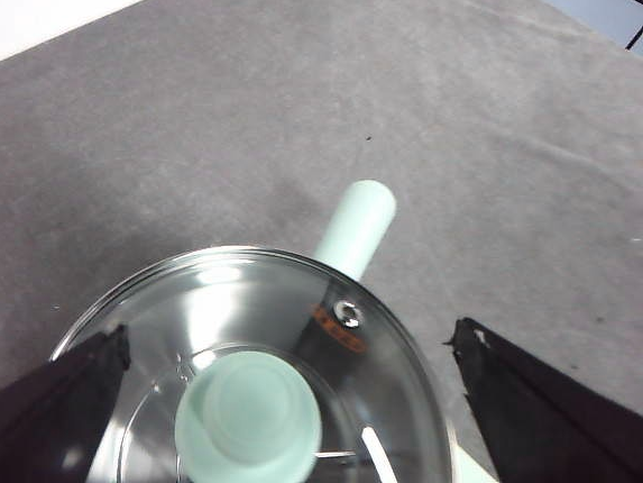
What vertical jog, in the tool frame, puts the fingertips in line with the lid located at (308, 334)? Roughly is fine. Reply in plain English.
The gripper's vertical error to the lid located at (308, 334), expressed in its own frame, is 3 inches down.
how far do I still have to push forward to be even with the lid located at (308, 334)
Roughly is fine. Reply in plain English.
The forward distance from the fingertips along the gripper's axis to the lid located at (308, 334) is 4 inches.
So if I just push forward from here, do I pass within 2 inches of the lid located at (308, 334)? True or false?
false
